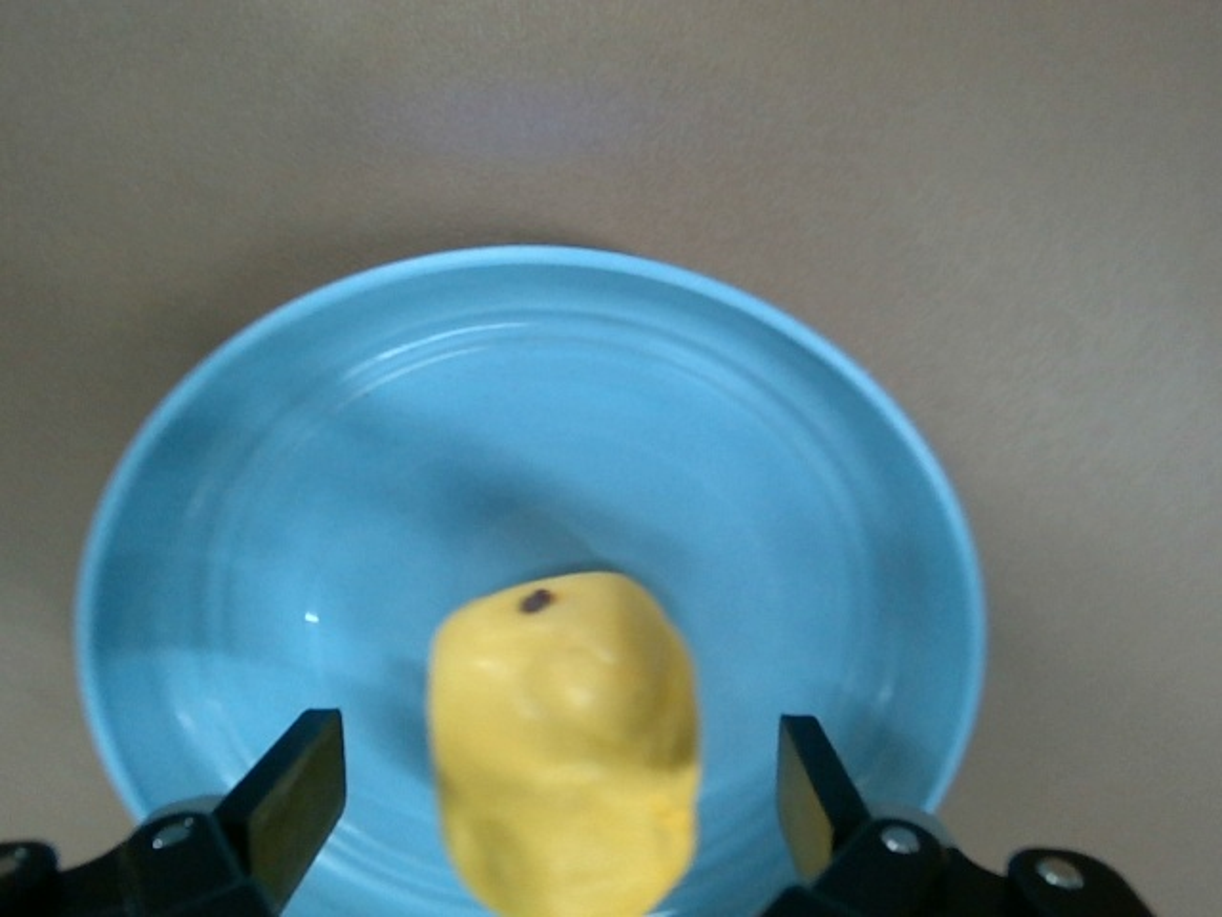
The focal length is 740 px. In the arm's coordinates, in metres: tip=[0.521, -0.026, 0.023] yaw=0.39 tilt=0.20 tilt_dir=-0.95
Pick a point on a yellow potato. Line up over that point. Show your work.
Yellow potato: at (566, 736)
Where the gripper would land: (567, 730)
Offset right in the image ≈ 0.000 m
Offset up in the image ≈ 0.014 m
Image right, in the arm's axes = (cos(yaw), sin(yaw)) = (cos(0.39), sin(0.39)) = (0.925, 0.380)
Image up, in the arm's axes = (-sin(yaw), cos(yaw)) = (-0.380, 0.925)
Move = offset right · image right + offset up · image up = 0.000 · (0.925, 0.380) + 0.014 · (-0.380, 0.925) = (-0.005, 0.013) m
Goal = tip + move = (0.521, -0.026) + (-0.005, 0.013) = (0.516, -0.013) m
Distance to move = √((-0.005)² + 0.013²) = 0.014 m
Already lined up (within 0.02 m)? 0.014 < 0.02, so yes
